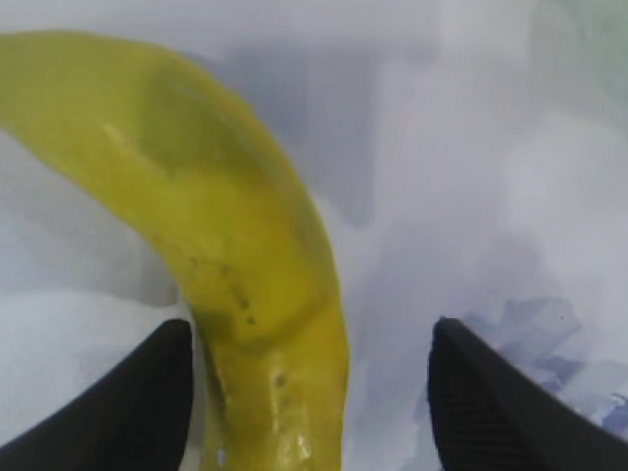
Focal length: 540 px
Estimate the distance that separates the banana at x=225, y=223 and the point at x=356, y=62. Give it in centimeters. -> 6.7 cm
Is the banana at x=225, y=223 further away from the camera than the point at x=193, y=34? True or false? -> False.
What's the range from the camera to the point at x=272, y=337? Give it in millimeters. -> Estimated at 109 mm.
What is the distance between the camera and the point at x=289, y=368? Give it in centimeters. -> 11.2 cm.
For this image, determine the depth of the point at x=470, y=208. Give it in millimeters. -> About 171 mm.
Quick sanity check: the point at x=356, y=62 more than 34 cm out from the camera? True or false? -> False.
